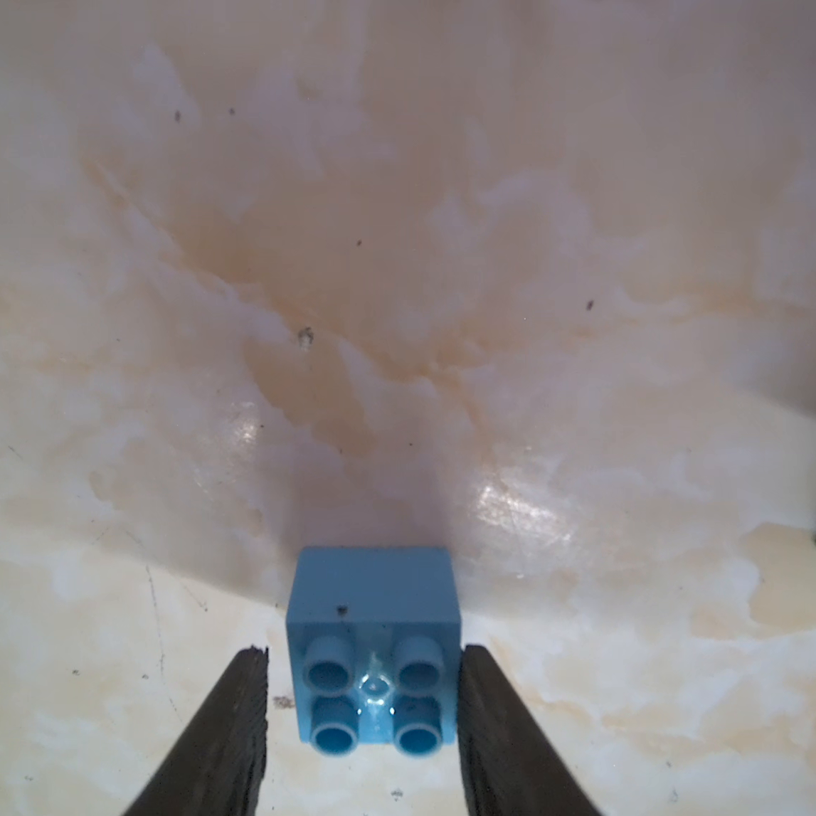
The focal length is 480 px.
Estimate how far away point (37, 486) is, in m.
0.098
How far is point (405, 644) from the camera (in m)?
0.083
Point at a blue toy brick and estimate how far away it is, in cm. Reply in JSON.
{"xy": [371, 622], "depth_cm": 8.3}
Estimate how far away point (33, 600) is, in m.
0.110
